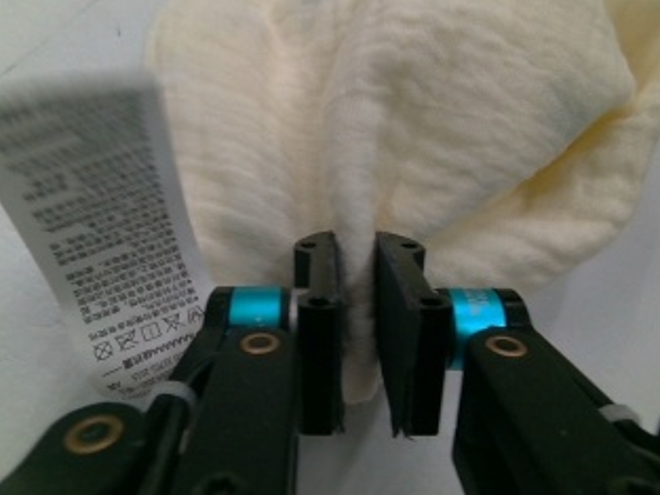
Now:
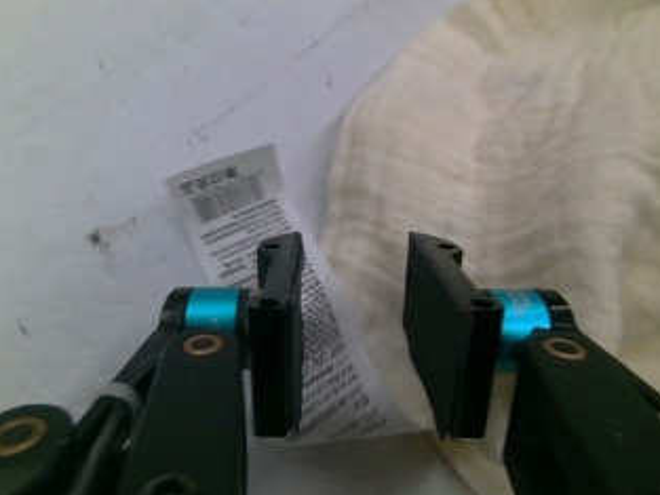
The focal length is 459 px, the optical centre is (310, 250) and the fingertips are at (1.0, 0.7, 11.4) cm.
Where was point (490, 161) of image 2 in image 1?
[295, 89]
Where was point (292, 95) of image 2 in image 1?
[77, 49]
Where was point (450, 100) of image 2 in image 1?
[253, 22]
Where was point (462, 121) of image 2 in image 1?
[265, 46]
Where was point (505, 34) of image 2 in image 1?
out of view
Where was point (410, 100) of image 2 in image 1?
[215, 20]
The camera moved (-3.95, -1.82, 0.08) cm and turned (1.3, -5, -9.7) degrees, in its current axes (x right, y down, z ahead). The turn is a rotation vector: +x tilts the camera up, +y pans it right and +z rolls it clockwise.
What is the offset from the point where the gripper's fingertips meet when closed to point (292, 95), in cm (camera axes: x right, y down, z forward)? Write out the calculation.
Match in image 1: (77, 49)
Lens distortion: small
Corrected for the turn = (77, 49) rotated by (-1.3, 5, 9.7) degrees = (161, 37)
Disparity in x = 161 − 292 = -131 px
Pixels from centre = 161 − 310 = -149 px
Depth = (focal length × move right − pixels from centre × move ahead) / disparity = (459 × (-3.95) − (-149) × 0.08) / (-131) = (-1813.05 − (-11.92)) / (-131) = -1801.13 / (-131) = 13.7 cm
Right of the camera = (x − centre x) × depth / focal length = (292 − 310) × 13.7 / 459 = -0.5 cm
Down from the camera = (y − centre y) × depth / focal length = (95 − 250) × 13.7 / 459 = -4.6 cm
Offset = (right, down, depth) − fingertips = (-0.5, -4.6, 13.7) − (1.0, 0.7, 11.4) = (-1.5, -5.3, 2.3) cm
Between the fingers? no
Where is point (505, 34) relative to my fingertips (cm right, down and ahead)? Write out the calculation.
Match in image 1: out of view, so can't triangulate
Depth ≈ 15.7 cm
Right of the camera = (x − centre x) × depth / focal length = (505 − 310) × 15.7 / 459 = 6.7 cm
Down from the camera = (y − centre y) × depth / focal length = (34 − 250) × 15.7 / 459 = -7.4 cm
Offset = (right, down, depth) − fingertips = (6.7, -7.4, 15.7) − (1.0, 0.7, 11.4) = (5.7, -8.1, 4.3) cm
Between the fingers? no
